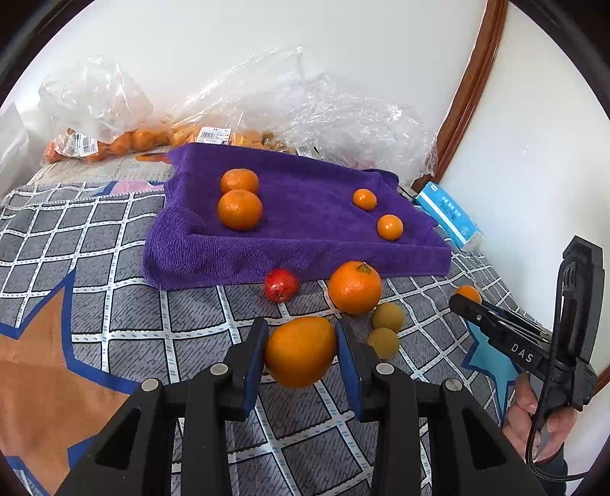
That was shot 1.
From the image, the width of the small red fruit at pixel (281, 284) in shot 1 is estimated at 1 inch.
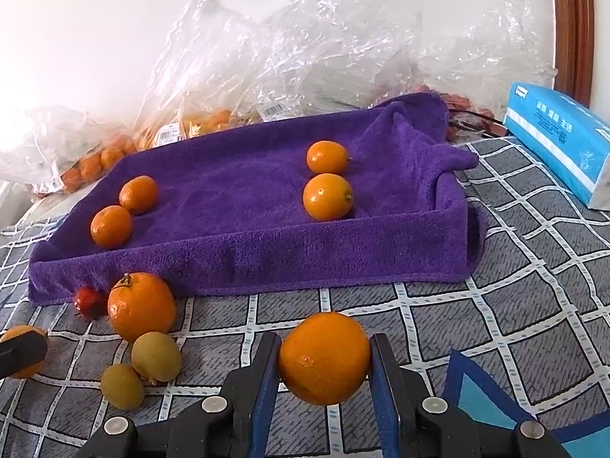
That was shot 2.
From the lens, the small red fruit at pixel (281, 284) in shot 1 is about 6 inches away.
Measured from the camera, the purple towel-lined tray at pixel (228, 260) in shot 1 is 6 inches away.
